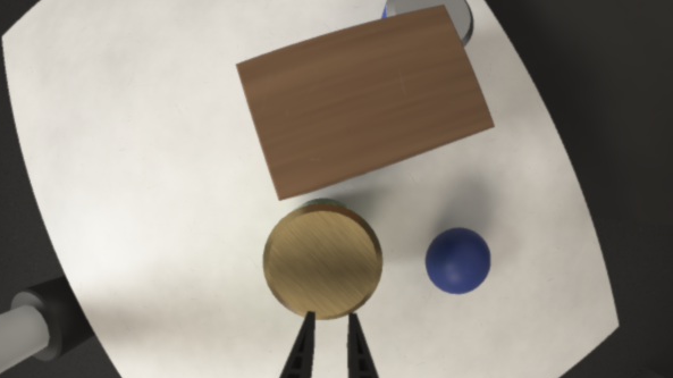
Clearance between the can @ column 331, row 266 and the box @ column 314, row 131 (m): 0.006 m
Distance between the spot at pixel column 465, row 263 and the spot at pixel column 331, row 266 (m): 0.124 m
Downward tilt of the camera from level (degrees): 88 degrees
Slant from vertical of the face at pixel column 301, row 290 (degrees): 90 degrees
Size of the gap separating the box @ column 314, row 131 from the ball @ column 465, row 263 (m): 0.069 m
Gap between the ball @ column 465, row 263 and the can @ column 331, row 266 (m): 0.054 m
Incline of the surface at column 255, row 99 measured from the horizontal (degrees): 0 degrees
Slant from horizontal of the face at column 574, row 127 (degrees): 90 degrees
